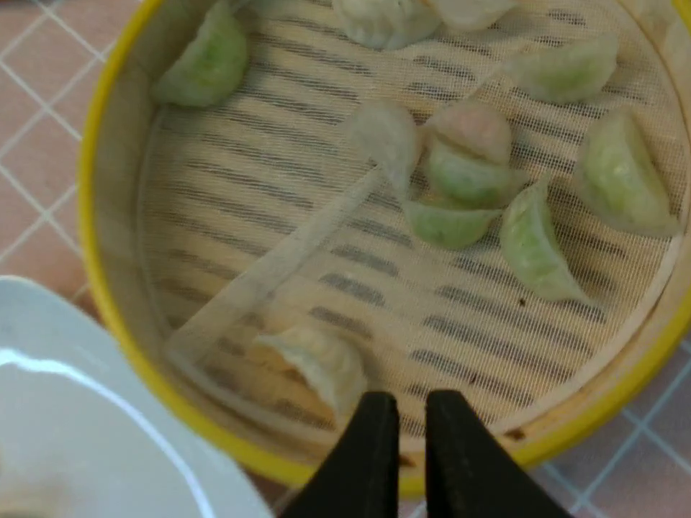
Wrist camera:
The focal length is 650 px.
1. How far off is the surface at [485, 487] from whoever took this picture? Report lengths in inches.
about 3.2 in
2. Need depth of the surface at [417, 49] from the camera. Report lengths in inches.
about 12.1 in
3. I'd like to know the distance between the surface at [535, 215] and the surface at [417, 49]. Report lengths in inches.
about 4.0 in
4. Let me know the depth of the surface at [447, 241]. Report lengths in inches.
about 10.7 in
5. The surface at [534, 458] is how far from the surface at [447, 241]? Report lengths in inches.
about 3.8 in
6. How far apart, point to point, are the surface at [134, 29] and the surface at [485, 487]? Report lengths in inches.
about 10.5 in
